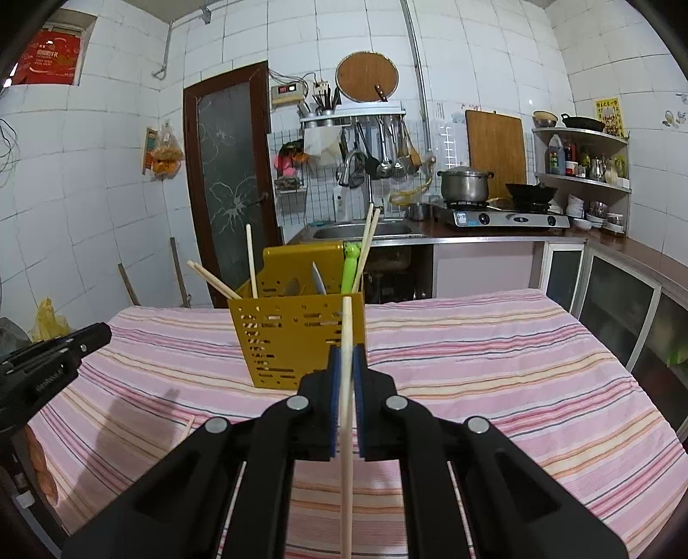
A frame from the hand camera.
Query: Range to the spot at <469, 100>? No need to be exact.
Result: About 123cm.
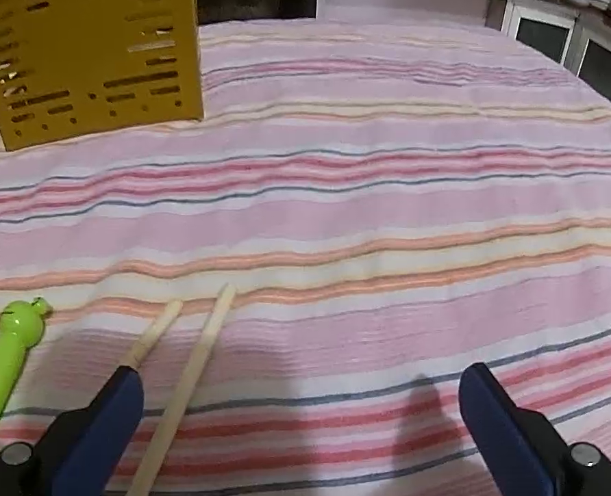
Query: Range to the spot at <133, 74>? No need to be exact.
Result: About 23cm.
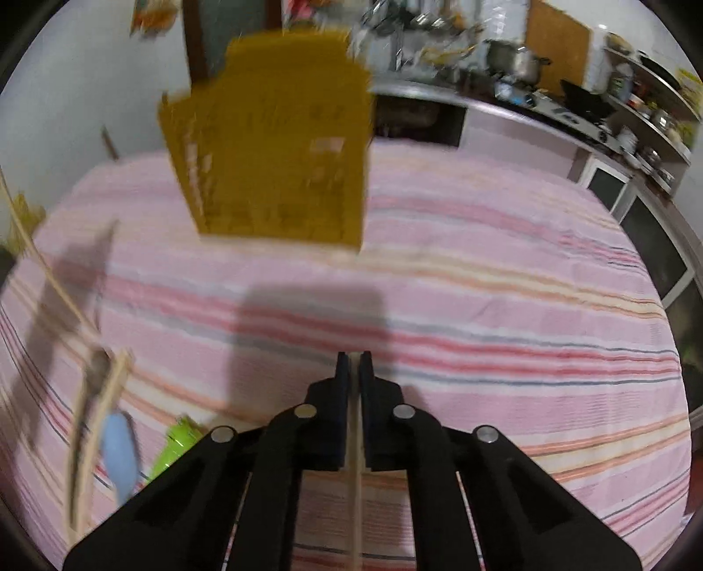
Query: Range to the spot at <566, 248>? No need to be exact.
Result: About 22cm.
